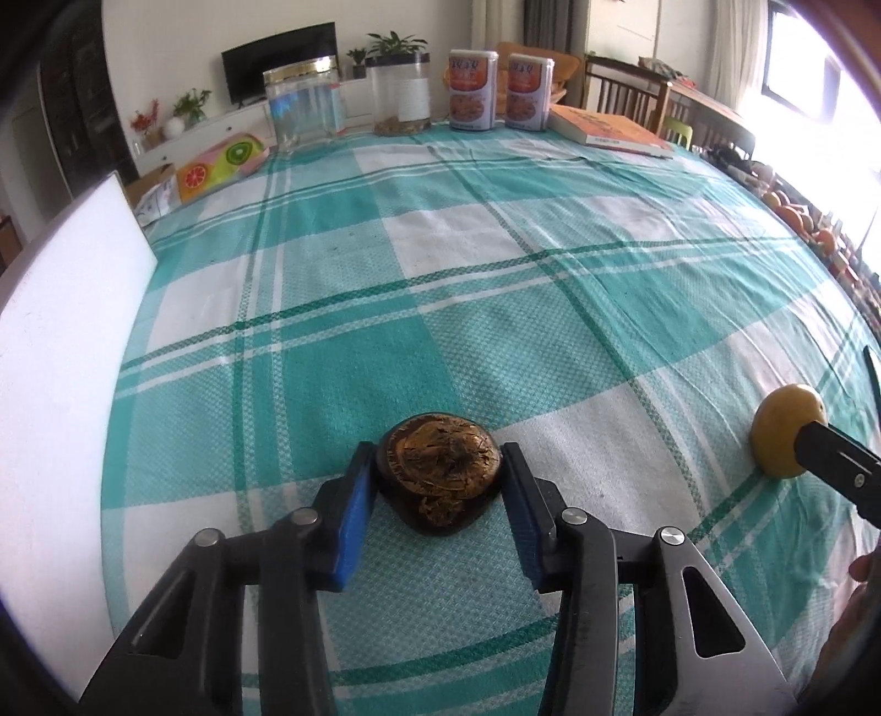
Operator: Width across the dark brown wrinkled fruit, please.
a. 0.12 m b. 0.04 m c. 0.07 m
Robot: b
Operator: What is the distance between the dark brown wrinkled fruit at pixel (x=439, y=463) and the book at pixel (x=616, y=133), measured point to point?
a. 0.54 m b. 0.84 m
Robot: a
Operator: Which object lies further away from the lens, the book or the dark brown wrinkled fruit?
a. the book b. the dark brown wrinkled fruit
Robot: a
